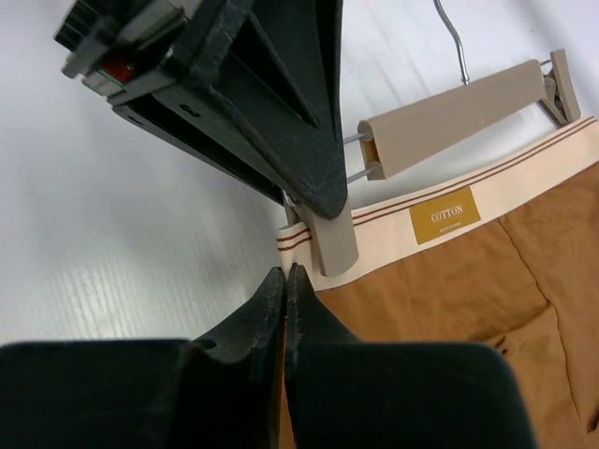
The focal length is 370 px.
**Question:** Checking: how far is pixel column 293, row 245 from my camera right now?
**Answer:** It's roughly 15.3 centimeters from the lens.

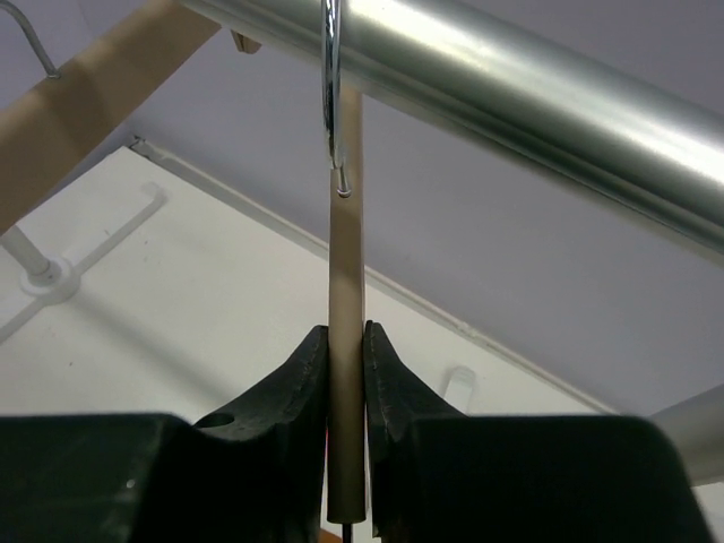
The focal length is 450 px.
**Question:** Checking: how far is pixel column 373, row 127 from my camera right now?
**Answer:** It's roughly 45.4 centimeters from the lens.

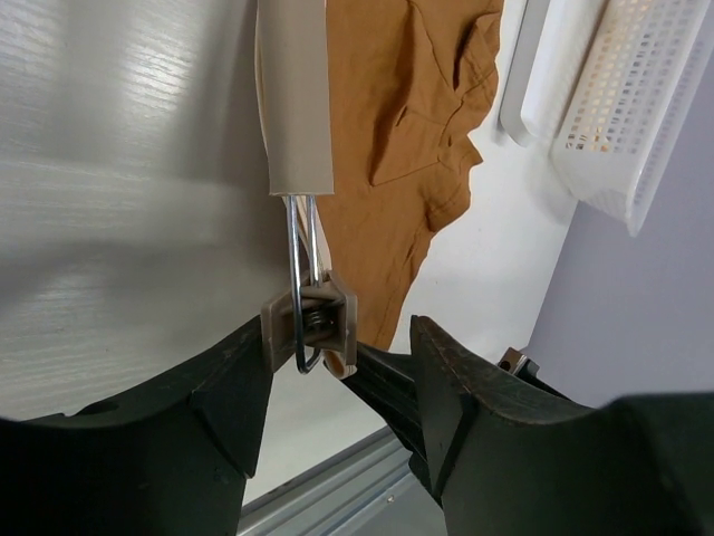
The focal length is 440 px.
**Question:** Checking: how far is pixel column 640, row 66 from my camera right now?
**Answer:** It's roughly 46.1 centimeters from the lens.

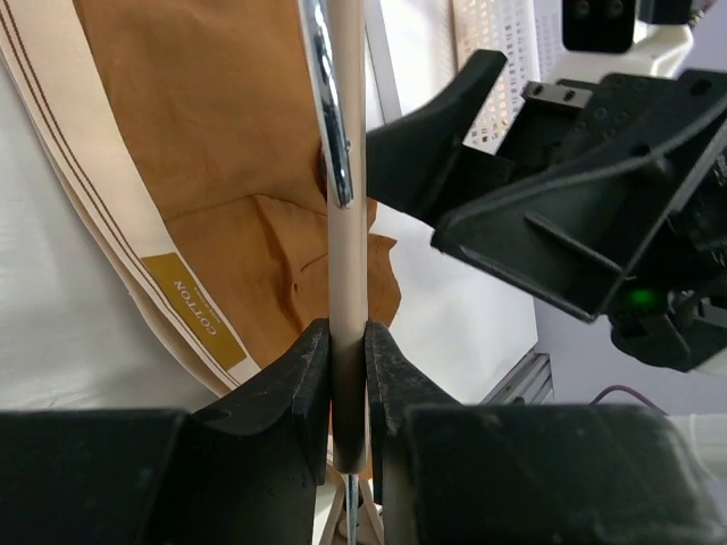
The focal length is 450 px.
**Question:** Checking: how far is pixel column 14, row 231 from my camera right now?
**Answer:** It's roughly 16.3 centimeters from the lens.

